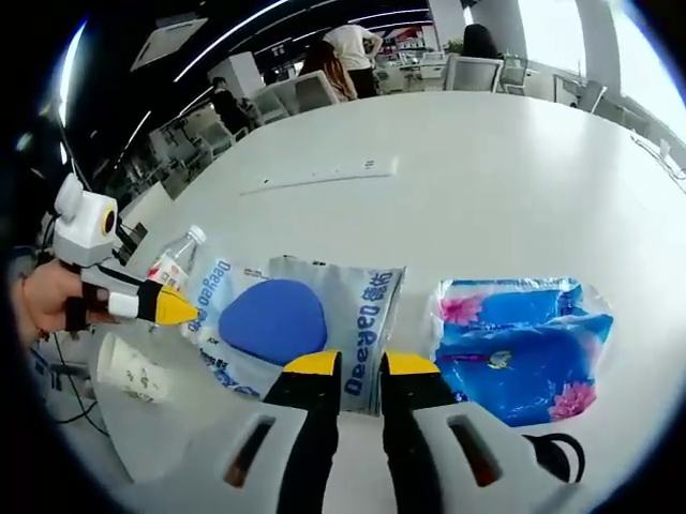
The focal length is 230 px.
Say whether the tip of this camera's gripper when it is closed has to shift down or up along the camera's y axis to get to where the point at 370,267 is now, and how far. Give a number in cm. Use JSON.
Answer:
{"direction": "up", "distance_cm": 3.9}

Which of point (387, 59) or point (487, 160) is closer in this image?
point (487, 160)

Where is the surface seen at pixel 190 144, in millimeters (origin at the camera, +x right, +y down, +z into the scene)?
(-3521, -2230, 3431)

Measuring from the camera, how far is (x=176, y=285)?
9.11 inches

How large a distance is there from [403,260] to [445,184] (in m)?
0.124

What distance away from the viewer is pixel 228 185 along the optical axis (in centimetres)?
45.2

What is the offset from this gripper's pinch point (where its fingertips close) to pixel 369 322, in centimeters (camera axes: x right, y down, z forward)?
(-0.3, -1.1, 0.3)

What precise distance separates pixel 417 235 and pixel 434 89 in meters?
2.770

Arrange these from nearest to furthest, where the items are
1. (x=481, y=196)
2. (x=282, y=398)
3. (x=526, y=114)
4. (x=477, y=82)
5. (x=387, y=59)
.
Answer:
(x=282, y=398)
(x=481, y=196)
(x=526, y=114)
(x=477, y=82)
(x=387, y=59)

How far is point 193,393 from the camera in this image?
0.143 m

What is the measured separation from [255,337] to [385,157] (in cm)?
30.0

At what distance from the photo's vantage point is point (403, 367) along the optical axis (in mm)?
89

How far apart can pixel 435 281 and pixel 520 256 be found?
8.4cm

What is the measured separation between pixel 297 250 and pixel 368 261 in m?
0.082

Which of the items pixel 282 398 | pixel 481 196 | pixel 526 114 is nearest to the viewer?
pixel 282 398

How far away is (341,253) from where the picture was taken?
0.715ft

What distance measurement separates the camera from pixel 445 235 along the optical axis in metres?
0.200

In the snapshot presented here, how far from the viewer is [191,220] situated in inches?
15.76

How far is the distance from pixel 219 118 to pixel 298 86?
6.472ft

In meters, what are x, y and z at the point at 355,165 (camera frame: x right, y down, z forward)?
(-0.001, -0.130, 0.334)

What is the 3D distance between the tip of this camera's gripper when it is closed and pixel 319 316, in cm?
4.7

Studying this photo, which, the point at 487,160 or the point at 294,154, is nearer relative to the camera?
the point at 487,160

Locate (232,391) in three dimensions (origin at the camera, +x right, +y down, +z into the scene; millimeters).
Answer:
(-106, 122, 143)

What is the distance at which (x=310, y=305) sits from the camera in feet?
0.539

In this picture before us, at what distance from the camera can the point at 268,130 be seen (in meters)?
0.776

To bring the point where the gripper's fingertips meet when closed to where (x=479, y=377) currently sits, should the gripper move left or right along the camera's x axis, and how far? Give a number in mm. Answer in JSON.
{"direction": "right", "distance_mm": 65}
